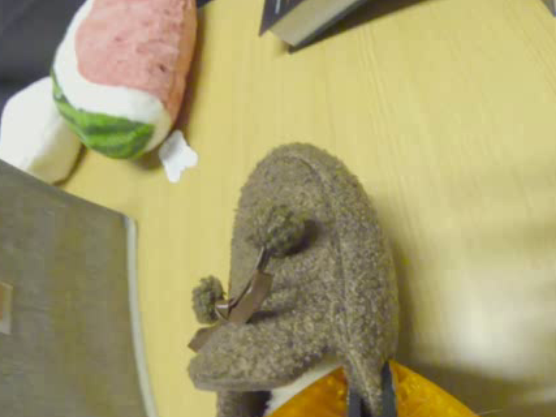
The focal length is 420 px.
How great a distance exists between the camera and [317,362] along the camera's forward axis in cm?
13.4

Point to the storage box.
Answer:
[46, 319]

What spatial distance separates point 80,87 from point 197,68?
159 millimetres

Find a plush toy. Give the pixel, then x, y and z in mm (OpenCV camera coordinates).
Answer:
(117,65), at (-165, -150, 366)

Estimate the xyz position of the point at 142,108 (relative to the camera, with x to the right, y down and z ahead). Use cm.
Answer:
(-13.0, -10.1, 36.7)

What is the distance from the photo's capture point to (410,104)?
11.41 inches

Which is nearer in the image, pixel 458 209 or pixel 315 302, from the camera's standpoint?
pixel 315 302

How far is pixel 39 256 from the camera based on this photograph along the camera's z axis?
0.979 ft

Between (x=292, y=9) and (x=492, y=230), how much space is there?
0.28 m

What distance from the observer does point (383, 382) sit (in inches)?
4.72

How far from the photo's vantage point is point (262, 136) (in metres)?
0.36

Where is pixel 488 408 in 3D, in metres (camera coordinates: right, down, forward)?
(0.100, 0.123, 0.175)

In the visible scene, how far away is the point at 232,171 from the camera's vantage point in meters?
0.36

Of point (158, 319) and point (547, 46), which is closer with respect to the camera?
point (547, 46)

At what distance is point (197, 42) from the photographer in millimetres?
505

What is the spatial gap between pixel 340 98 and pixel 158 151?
0.715ft

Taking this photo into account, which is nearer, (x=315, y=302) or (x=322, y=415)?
(x=322, y=415)

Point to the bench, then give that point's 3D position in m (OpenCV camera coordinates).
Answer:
[482,137], at (0.132, -0.053, 0.247)

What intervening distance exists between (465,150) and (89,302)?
326 millimetres

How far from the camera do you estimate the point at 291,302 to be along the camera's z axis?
15.1 cm
